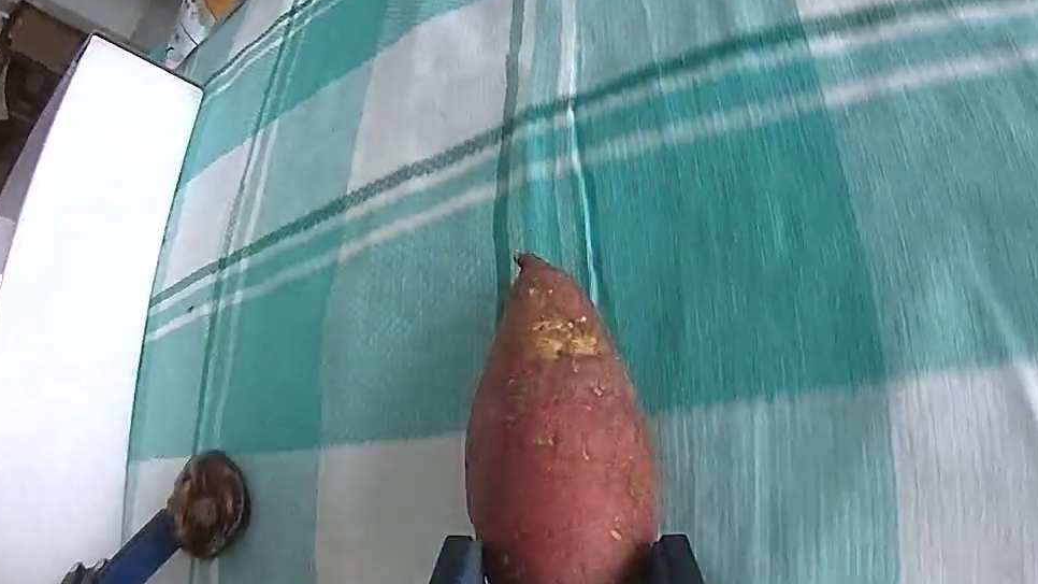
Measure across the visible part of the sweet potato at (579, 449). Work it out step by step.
True span ≈ 3.5 cm
Edges: (466, 479), (648, 431)
Span in pixels = √((648 − 466)² + (479 − 431)²) = 188 px
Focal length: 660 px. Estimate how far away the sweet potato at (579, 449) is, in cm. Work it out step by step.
Depth = focal length × true span / span in pixels = 660 × 3.5 / 188 = 12.3 cm
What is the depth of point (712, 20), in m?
0.167
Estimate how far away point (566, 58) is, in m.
0.196
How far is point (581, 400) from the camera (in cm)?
11.9
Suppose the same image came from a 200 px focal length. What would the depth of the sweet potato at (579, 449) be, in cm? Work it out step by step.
Depth = focal length × true span / span in pixels = 200 × 3.5 / 188 = 3.7 cm
